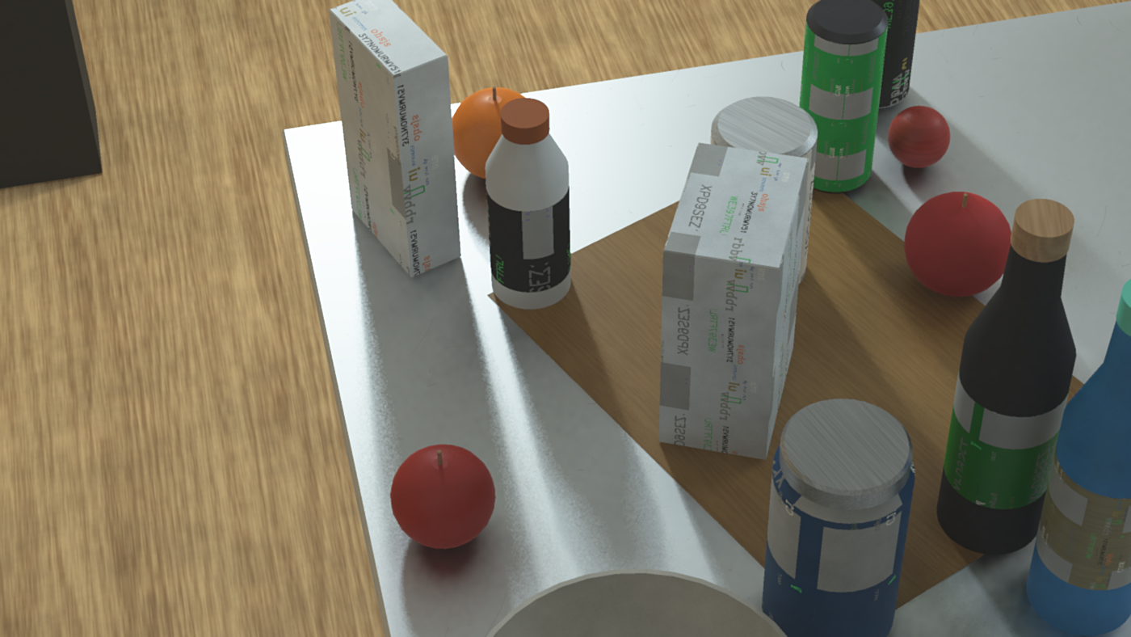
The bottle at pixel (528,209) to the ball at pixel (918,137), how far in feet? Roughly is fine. 1
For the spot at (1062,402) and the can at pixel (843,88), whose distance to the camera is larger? can at pixel (843,88)
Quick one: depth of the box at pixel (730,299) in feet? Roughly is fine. 4
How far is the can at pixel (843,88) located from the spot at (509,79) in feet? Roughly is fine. 5
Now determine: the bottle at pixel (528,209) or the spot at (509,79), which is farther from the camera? spot at (509,79)
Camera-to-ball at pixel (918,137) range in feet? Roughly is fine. 5
